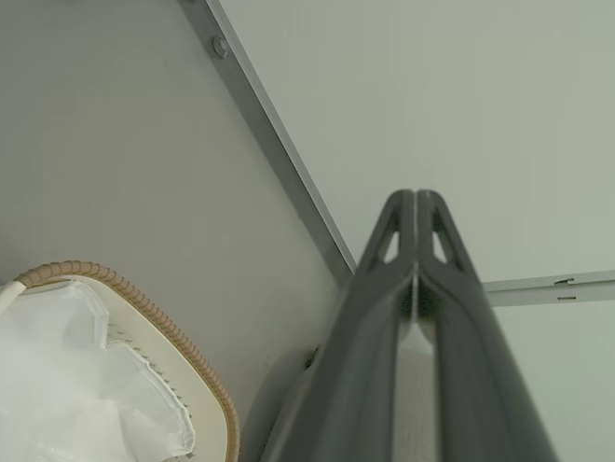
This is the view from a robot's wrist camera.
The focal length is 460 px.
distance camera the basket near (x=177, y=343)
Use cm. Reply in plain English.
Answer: Along the camera's viewing axis, the basket near (x=177, y=343) is 45.7 centimetres out.
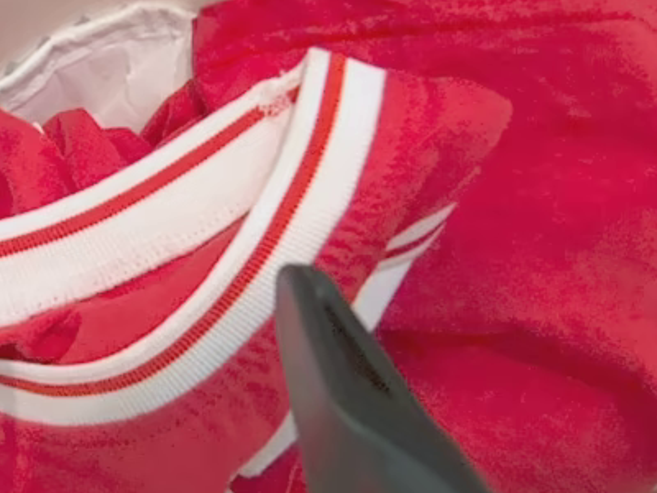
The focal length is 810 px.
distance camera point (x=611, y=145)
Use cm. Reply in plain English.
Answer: Along the camera's viewing axis, point (x=611, y=145) is 18.7 centimetres out.
